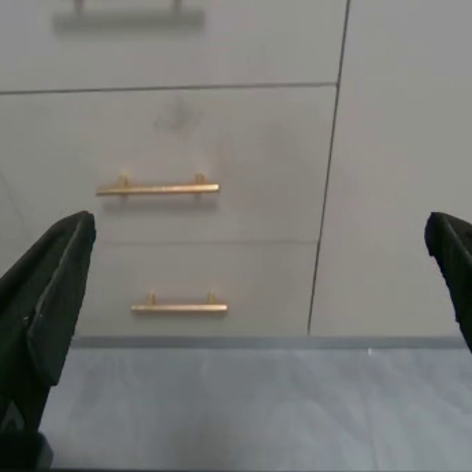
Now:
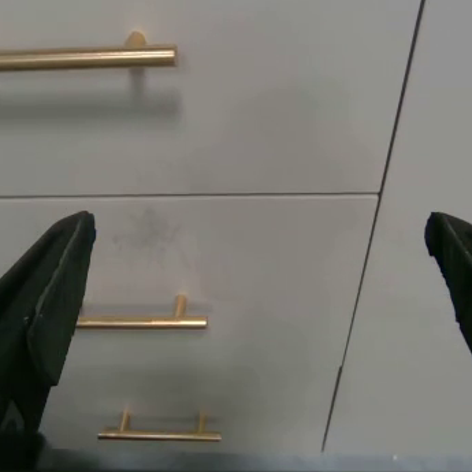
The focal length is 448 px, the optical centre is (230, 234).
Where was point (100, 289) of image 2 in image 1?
[141, 167]
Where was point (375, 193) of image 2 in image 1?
[334, 84]
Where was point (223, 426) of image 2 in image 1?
[228, 306]
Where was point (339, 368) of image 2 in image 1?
[318, 243]
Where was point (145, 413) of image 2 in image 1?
[167, 292]
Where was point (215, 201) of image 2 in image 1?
[225, 91]
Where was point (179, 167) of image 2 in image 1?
[201, 64]
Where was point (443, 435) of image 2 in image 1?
[405, 318]
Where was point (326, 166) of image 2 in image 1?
[299, 63]
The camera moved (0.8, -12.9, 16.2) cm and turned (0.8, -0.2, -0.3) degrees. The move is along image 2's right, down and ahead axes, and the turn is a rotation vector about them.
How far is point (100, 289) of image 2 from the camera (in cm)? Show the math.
In image 1: (141, 167)
Lens distortion: small
Corrected for the turn = (141, 167) rotated by (-0.8, 0.2, 0.3) degrees = (143, 173)
Shift in y = 173 - 289 = -116 px
Pixels from centre = 173 - 234 = -61 px
Depth = (focal length × move down - pixels from centre × move ahead) / shift = (448 × (-12.9) - (-61) × 16.2) / (-116) = (-5779.2 - (-988.2)) / (-116) = -4791 / (-116) = 41.3 cm
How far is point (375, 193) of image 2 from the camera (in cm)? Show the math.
In image 1: (334, 84)
Lens distortion: small
Corrected for the turn = (334, 84) rotated by (-0.8, 0.2, 0.3) degrees = (336, 91)
Shift in y = 91 - 193 = -102 px
Pixels from centre = 91 - 234 = -143 px
Depth = (focal length × move down - pixels from centre × move ahead) / shift = (448 × (-12.9) - (-143) × 16.2) / (-102) = (-5779.2 - (-2316.6)) / (-102) = -3462.6 / (-102) = 33.9 cm
